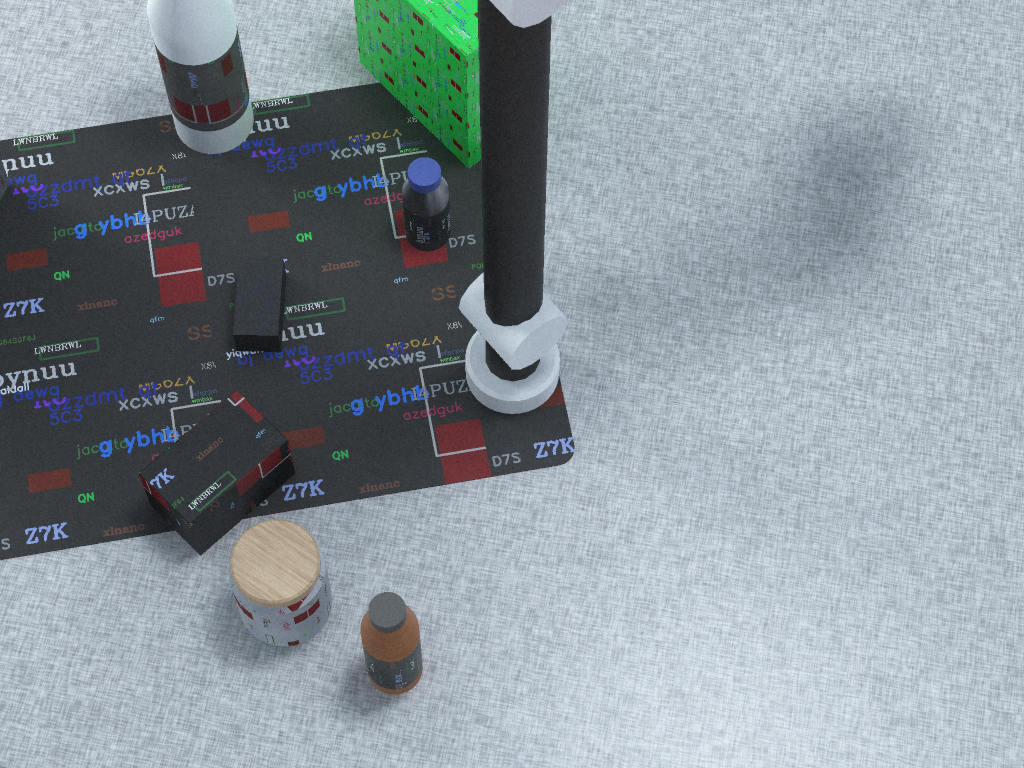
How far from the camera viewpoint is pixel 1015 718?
5.962ft

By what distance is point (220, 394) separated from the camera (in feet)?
6.373

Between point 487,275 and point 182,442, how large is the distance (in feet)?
1.013

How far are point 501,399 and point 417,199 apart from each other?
198mm

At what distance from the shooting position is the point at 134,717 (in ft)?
5.946

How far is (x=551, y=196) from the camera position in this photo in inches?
80.19

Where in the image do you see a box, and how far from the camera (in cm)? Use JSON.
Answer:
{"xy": [427, 64], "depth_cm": 196.1}

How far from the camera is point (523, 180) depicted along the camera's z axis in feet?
5.249

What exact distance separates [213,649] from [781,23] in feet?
2.747

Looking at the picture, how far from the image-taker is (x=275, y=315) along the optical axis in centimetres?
194.0

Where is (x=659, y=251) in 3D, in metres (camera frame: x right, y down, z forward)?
(0.139, -0.125, 2.012)

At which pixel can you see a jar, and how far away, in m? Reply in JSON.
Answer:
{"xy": [280, 582], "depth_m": 1.752}

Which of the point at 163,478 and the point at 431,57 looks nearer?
the point at 163,478

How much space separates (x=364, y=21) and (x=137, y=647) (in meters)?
0.624

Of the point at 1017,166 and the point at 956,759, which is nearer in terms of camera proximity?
the point at 956,759

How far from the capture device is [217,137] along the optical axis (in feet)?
6.654

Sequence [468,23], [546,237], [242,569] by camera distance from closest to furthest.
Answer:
[242,569] < [468,23] < [546,237]

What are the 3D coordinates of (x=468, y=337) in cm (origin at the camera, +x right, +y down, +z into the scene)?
(-4.0, -4.3, 196.9)

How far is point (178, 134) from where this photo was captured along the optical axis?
2058mm
